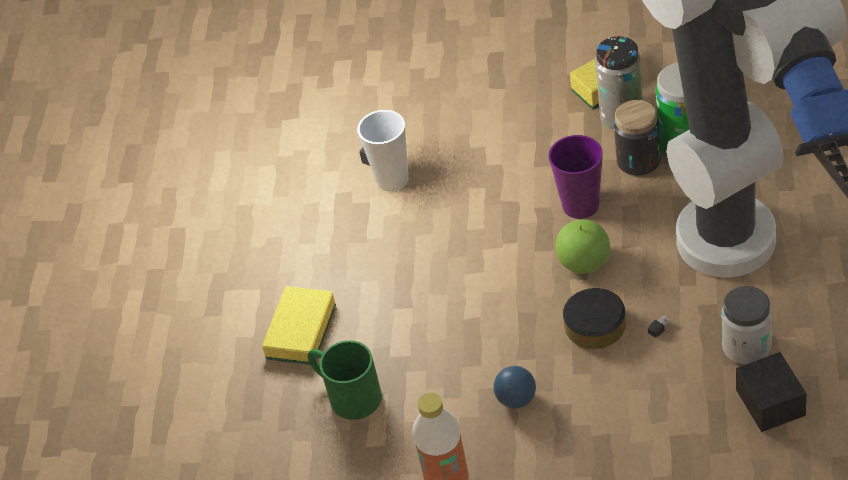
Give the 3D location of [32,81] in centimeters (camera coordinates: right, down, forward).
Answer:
(-65.1, -26.4, 294.9)

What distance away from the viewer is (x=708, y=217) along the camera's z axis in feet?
7.975

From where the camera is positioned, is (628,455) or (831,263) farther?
(831,263)

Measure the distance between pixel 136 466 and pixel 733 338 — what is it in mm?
817

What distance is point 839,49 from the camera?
8.990 ft

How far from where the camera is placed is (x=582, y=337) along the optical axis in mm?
2403

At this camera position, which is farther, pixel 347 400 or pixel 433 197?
pixel 433 197

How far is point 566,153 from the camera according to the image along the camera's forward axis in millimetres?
2560

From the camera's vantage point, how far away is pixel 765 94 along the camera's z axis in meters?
2.697

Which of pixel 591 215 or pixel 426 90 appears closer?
pixel 591 215

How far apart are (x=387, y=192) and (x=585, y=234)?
35.1cm

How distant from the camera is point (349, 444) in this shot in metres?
2.369

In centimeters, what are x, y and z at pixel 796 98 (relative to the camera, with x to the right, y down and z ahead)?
(45.6, -17.3, 217.1)

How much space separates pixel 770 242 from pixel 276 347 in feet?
2.299

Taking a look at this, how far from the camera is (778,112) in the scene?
8.755ft

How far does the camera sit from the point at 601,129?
269.5 cm

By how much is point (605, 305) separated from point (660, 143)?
13.00 inches
